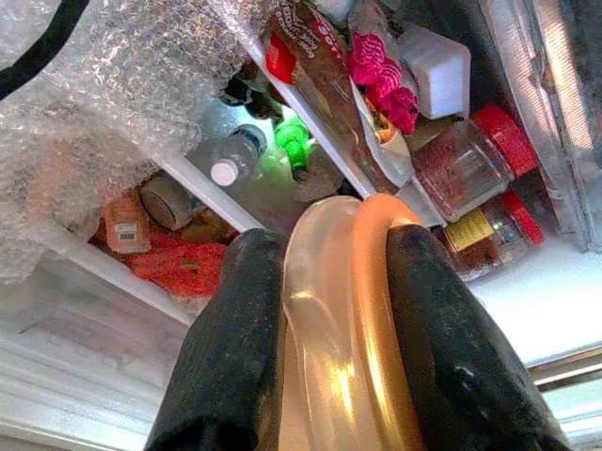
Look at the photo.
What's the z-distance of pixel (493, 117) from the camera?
16.3 inches
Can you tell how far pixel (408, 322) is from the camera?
2.6 inches
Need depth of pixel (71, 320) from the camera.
22.6 inches
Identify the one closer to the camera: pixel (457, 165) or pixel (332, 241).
pixel (332, 241)
